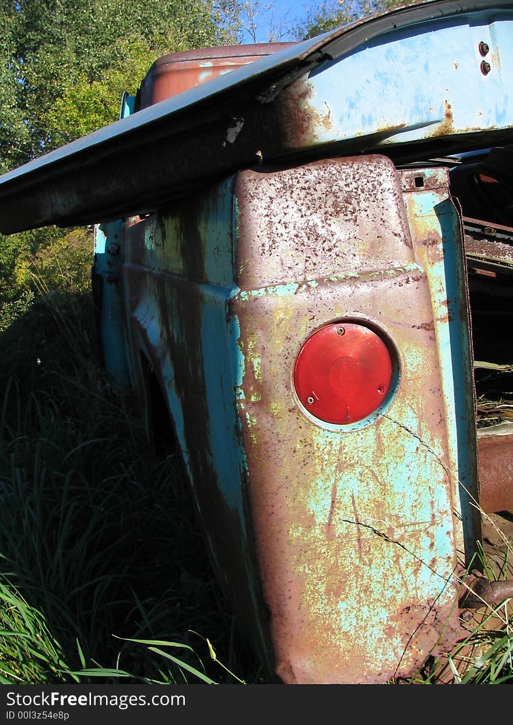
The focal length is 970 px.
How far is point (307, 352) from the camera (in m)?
1.036
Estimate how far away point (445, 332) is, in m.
1.113
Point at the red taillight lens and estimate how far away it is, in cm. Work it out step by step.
Location: (343, 372)
Edge pixels: (319, 418), (366, 327)
Apparent span = √((366 - 319)² + (418 - 327)²) = 102 px
Real span ≈ 11.0 cm
Distance from the camera = focal length · real span / apparent span = 970 · 11.0 / 102 = 104.6 cm
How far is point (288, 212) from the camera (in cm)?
104.3
